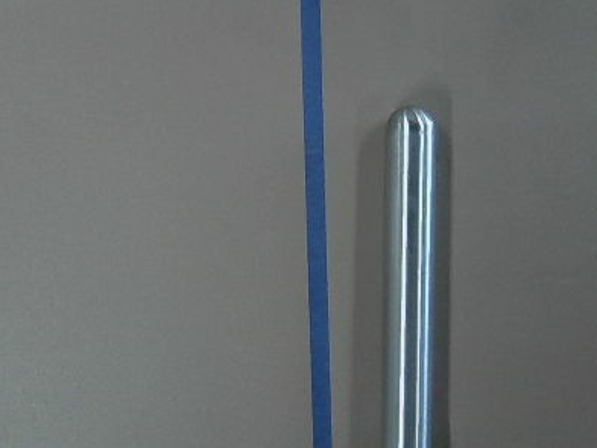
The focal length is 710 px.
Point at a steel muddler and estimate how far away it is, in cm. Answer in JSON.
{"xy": [409, 293], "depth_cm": 34.8}
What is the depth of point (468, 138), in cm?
35.5
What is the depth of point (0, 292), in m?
0.37
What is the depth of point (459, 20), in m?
0.35
